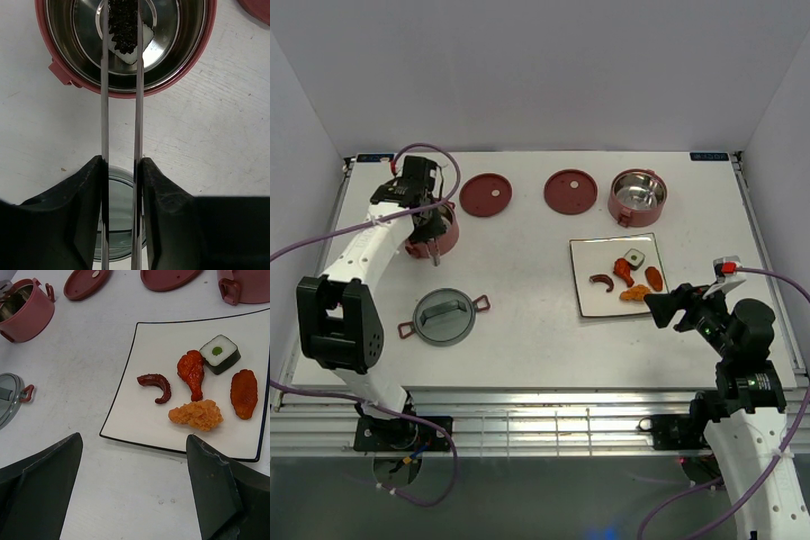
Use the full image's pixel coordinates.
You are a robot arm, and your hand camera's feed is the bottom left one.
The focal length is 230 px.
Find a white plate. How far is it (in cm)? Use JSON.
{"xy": [132, 410], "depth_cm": 34.9}
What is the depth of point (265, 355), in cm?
30.5
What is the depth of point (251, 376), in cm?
28.3
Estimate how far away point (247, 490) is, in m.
0.065
